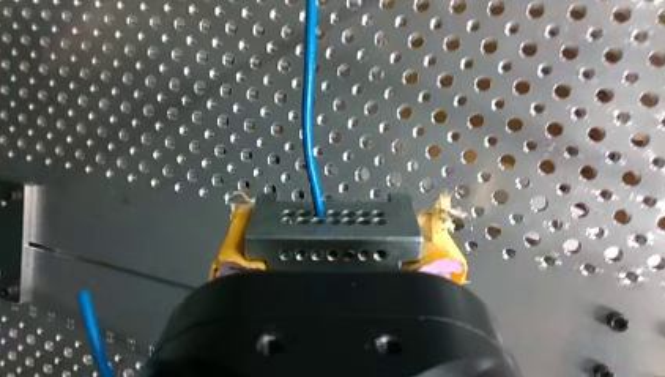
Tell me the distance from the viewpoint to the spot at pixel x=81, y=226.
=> 364 mm
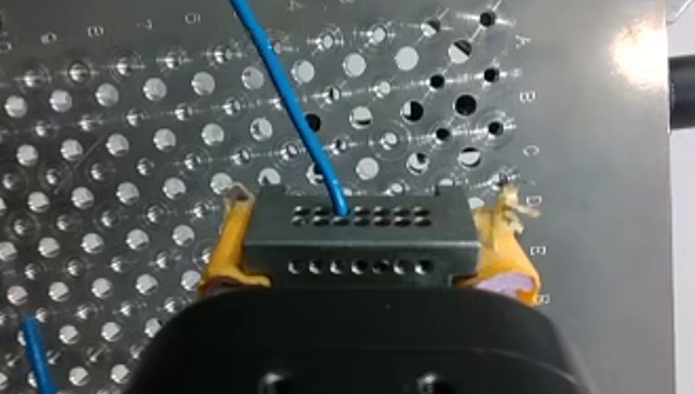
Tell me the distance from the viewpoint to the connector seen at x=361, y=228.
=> 115 mm
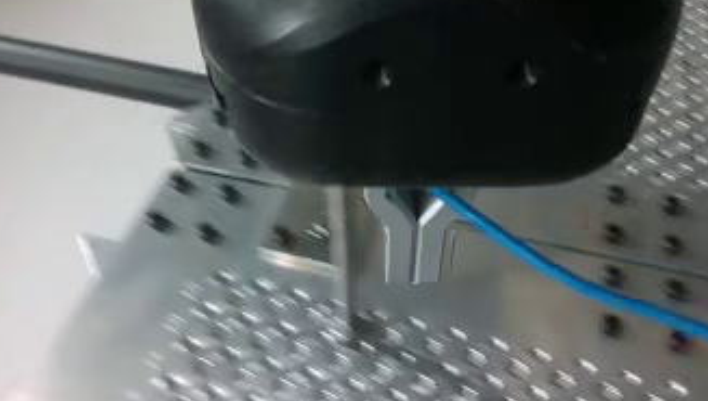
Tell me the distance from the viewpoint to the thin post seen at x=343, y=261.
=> 303 mm
